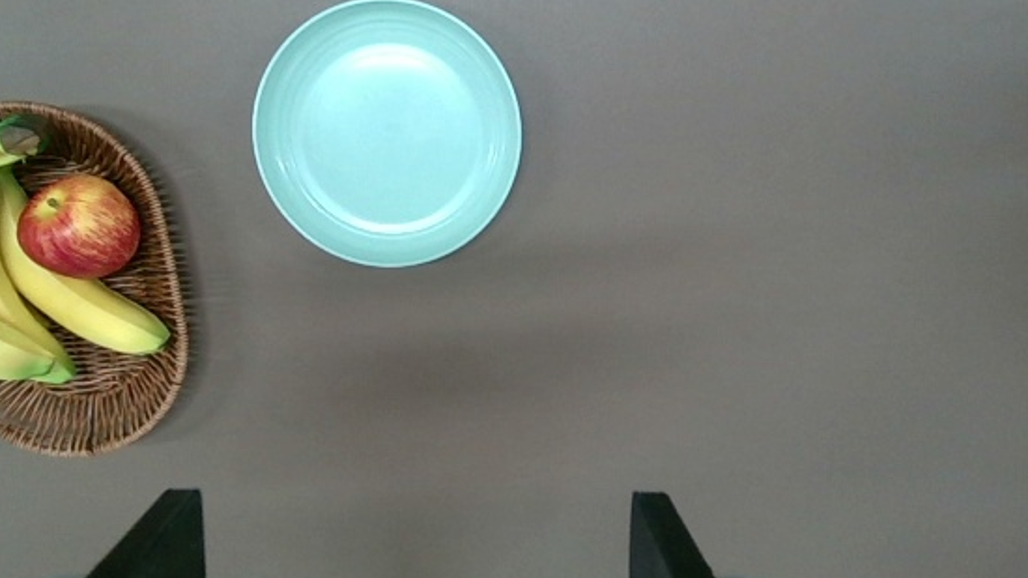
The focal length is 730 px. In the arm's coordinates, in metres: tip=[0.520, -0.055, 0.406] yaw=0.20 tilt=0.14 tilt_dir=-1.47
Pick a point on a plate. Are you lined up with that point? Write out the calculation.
Plate: pixel (387, 122)
Where the gripper would land: (458, 196)
Gap right in the image ~ -0.053 m
Gap up in the image ~ 0.058 m
Image right, in the arm's axes = (cos(yaw), sin(yaw)) = (cos(0.20), sin(0.20)) = (0.980, 0.199)
Image up, in the arm's axes = (-sin(yaw), cos(yaw)) = (-0.199, 0.980)
Move = gap right * image right + gap up * image up = -0.053 * (0.980, 0.199) + 0.058 * (-0.199, 0.980) = (-0.063, 0.046) m
Goal = tip + move = (0.520, -0.055) + (-0.063, 0.046) = (0.457, -0.009) m
Distance to move = sqrt((-0.063)**2 + 0.046**2) = 0.078 m
Lined up (within 0.02 m)? 0.078 >= 0.02, so no
